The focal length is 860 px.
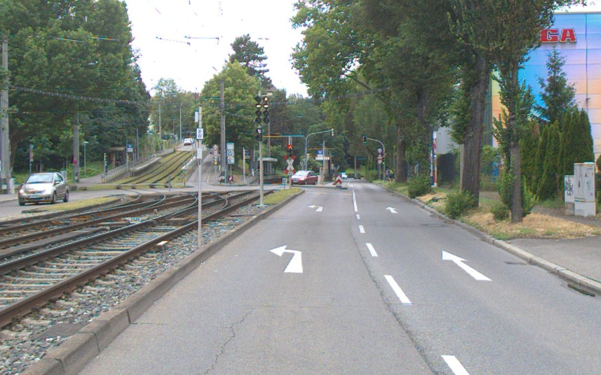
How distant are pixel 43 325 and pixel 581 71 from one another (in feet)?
202

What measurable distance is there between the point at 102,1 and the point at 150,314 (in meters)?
70.9

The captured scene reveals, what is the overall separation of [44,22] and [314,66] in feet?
81.1

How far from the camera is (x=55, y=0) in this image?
7418cm

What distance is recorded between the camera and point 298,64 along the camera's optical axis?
2698 inches

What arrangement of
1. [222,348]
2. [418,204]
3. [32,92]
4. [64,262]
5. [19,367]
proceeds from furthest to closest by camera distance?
[32,92] → [418,204] → [64,262] → [222,348] → [19,367]

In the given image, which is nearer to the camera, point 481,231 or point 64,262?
point 64,262

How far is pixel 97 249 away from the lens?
18.4 metres

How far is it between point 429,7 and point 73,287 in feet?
66.6

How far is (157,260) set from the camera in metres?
15.4

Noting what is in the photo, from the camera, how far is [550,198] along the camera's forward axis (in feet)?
114

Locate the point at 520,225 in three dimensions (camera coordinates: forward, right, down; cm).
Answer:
(2126, 543, 89)

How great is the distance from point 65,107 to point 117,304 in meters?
65.5

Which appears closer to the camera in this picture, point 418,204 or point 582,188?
point 582,188

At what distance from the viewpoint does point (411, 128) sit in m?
54.5

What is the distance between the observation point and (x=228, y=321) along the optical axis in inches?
354

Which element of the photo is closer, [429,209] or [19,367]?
[19,367]

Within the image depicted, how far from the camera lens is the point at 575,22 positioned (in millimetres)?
64818

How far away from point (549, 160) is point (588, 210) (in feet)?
28.6

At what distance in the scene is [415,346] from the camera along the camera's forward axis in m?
7.85

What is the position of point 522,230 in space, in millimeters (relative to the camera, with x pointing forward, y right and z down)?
(20445, 5269, 982)

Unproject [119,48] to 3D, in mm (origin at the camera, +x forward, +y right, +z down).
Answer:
(76848, -16152, -11832)

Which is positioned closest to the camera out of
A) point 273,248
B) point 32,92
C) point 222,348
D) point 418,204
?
point 222,348
